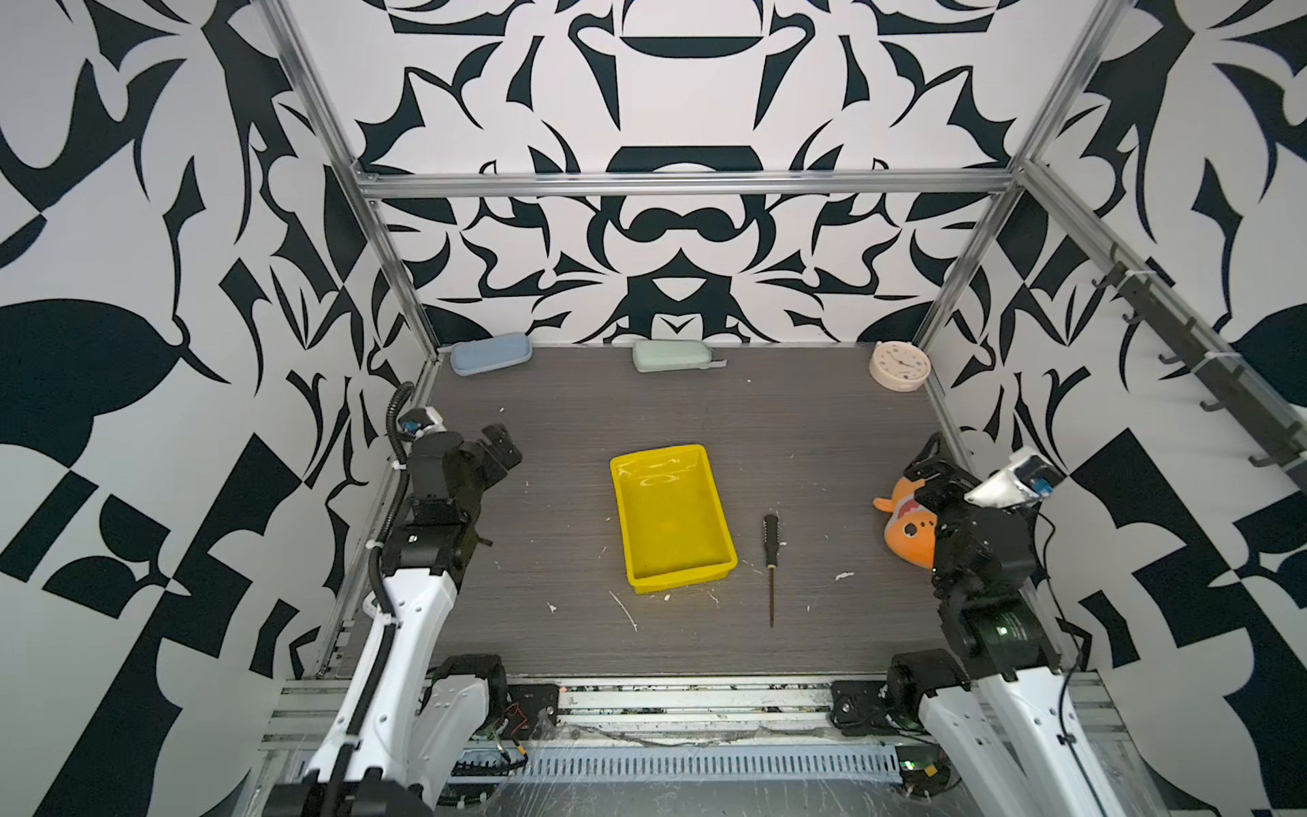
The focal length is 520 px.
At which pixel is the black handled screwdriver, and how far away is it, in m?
(770, 527), 0.923 m
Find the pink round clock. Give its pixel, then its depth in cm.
(898, 365), 116.5 cm
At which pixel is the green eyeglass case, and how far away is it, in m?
(648, 357), 1.171 m
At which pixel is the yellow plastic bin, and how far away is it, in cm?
(674, 531), 93.0 cm
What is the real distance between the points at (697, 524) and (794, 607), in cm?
21.2
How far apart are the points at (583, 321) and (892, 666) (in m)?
0.91
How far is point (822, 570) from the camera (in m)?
0.89
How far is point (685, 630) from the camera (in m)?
0.83
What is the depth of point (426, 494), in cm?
57.7
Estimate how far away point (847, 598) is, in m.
0.87
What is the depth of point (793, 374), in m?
1.20
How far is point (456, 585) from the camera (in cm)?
55.0
